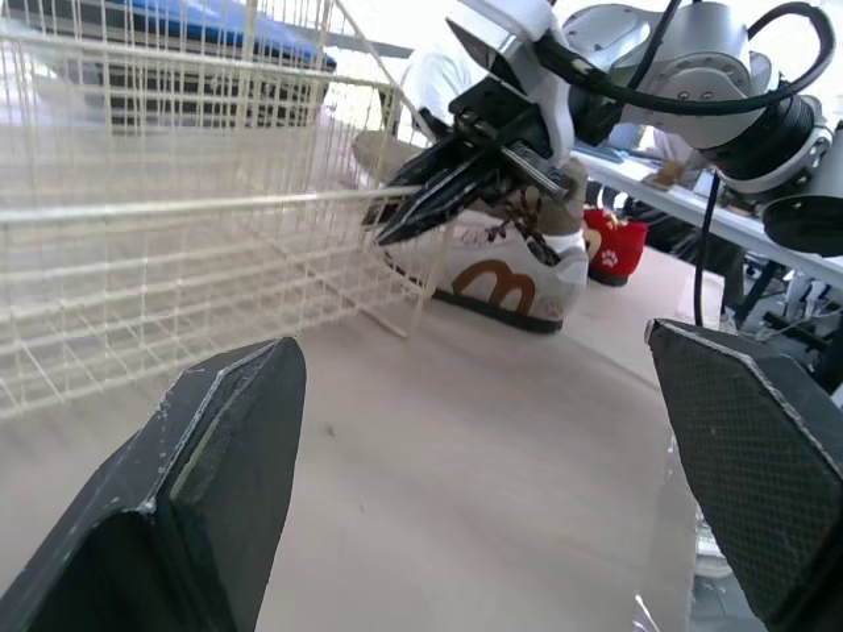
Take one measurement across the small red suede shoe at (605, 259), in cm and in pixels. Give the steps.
True size ≈ 6.9 cm
Opposite edges: (599, 282), (617, 219)
Size in the image = √((617 - 599)² + (282 - 219)²) = 66 px
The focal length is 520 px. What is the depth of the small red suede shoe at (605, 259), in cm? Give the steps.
Depth = focal length · true size / size in the image = 520 · 6.9 / 66 = 54.4 cm
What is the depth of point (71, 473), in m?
0.204
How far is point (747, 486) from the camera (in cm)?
7.0
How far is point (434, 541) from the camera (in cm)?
22.2
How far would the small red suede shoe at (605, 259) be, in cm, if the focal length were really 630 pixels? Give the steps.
Depth = focal length · true size / size in the image = 630 · 6.9 / 66 = 65.9 cm
